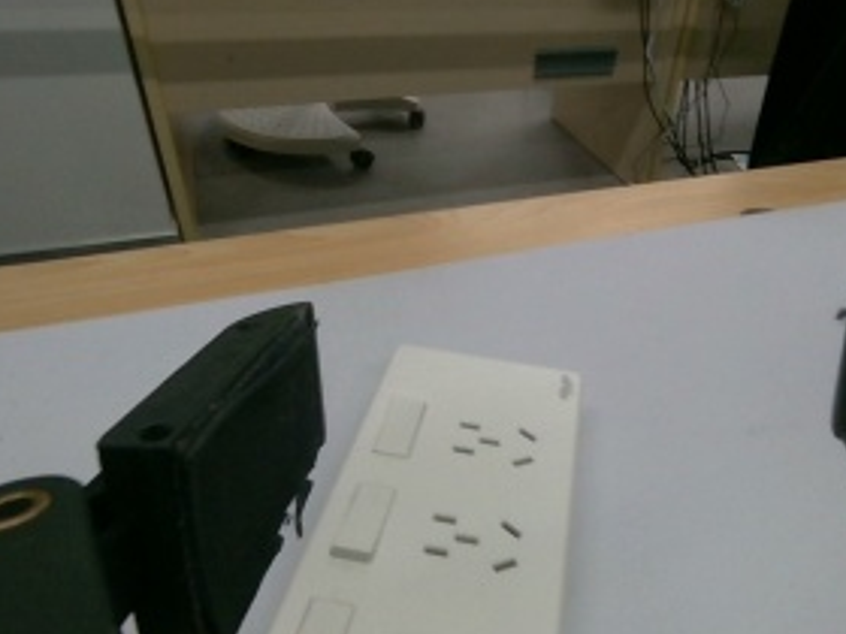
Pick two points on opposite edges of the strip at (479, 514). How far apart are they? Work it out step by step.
Real span ≈ 8.5 cm
Edge pixels: (329, 501), (570, 523)
Span in the image = √((570 - 329)² + (523 - 501)²) = 242 px
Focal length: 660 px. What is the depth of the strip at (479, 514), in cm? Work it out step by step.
Depth = focal length · real span / span in the image = 660 · 8.5 / 242 = 23.2 cm
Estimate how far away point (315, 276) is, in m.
0.411
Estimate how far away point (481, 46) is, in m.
1.406
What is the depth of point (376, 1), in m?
1.270
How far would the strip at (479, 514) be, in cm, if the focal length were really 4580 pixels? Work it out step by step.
Depth = focal length · real span / span in the image = 4580 · 8.5 / 242 = 160.9 cm
